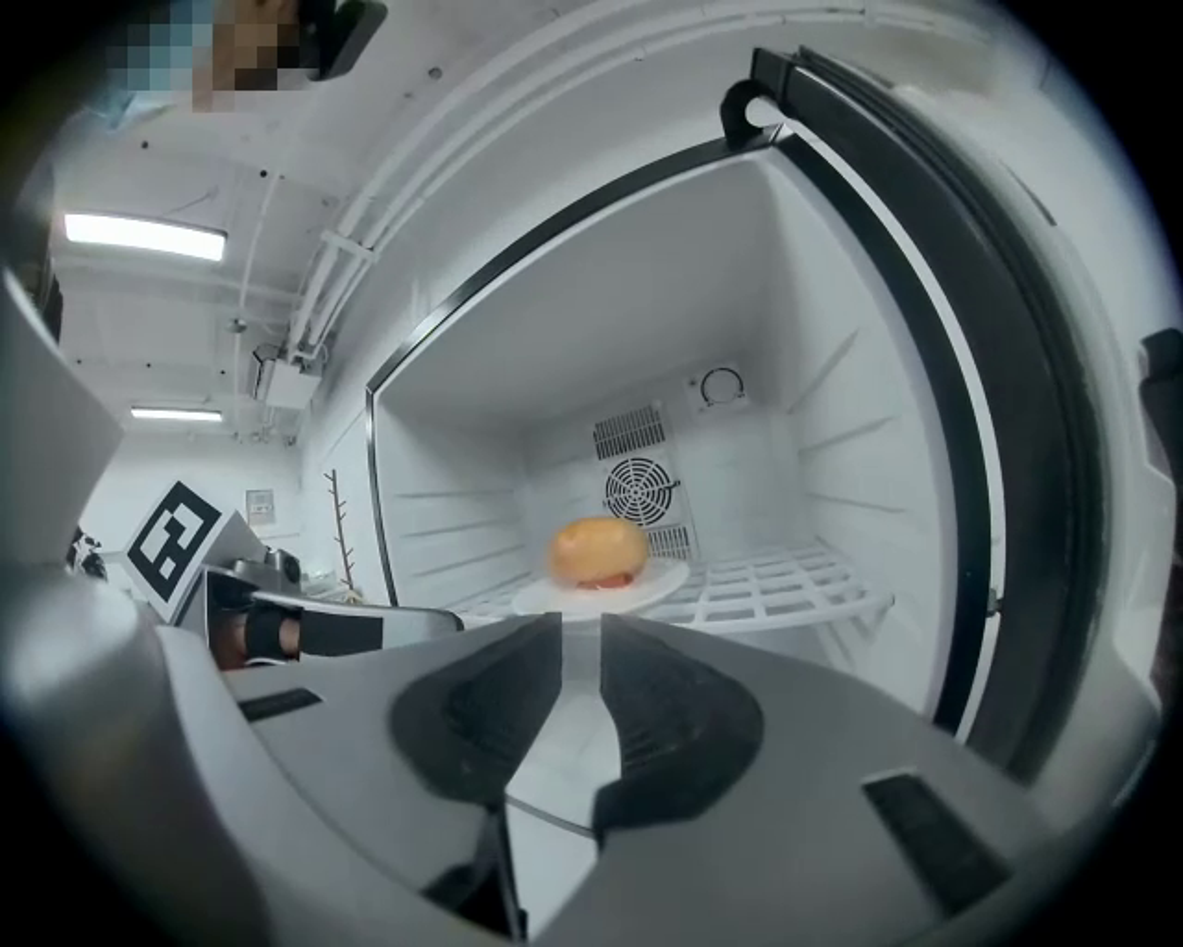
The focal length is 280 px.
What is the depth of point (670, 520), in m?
0.306
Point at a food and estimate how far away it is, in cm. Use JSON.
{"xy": [601, 550], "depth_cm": 22.1}
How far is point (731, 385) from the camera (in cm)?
27.3
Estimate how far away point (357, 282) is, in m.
1.350
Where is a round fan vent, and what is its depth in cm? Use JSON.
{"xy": [638, 491], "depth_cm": 32.3}
